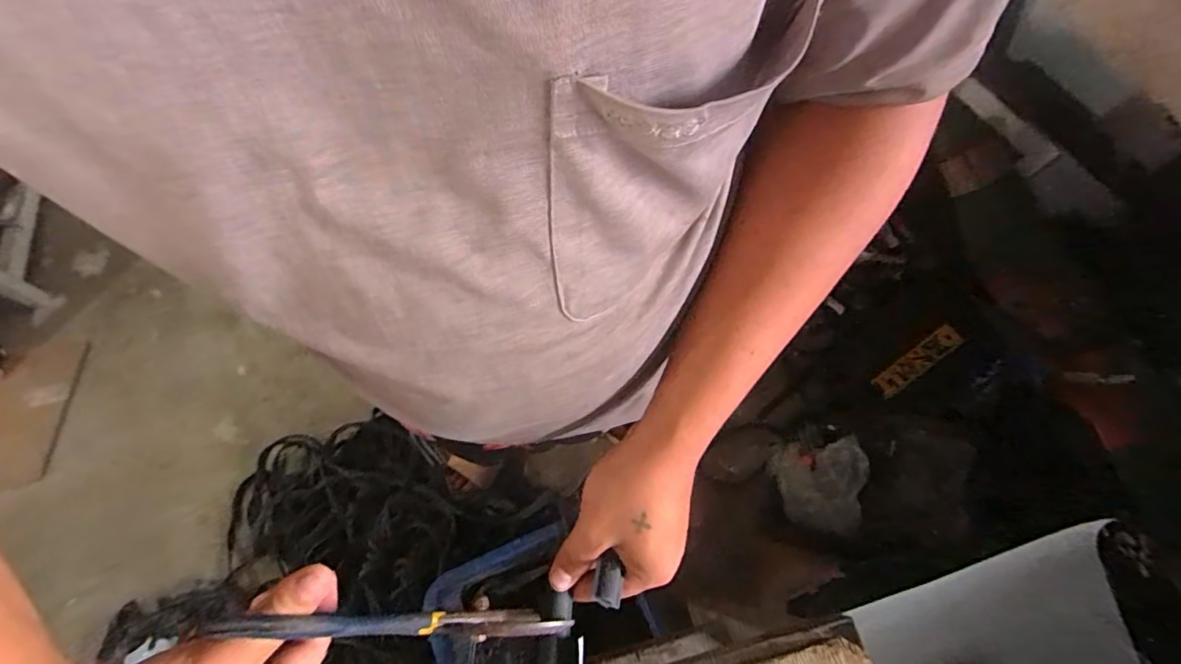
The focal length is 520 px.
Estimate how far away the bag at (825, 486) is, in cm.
112.4
